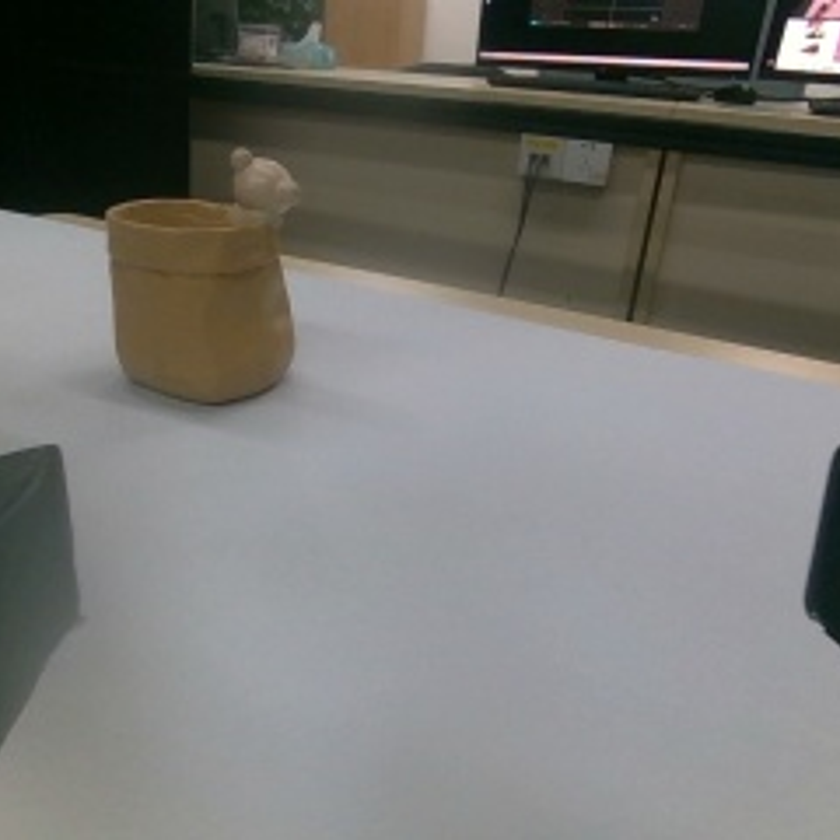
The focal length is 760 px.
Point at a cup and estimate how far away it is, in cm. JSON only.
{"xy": [204, 320], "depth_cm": 32.5}
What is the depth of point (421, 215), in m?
1.60
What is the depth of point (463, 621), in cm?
22.4
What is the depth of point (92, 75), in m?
1.33
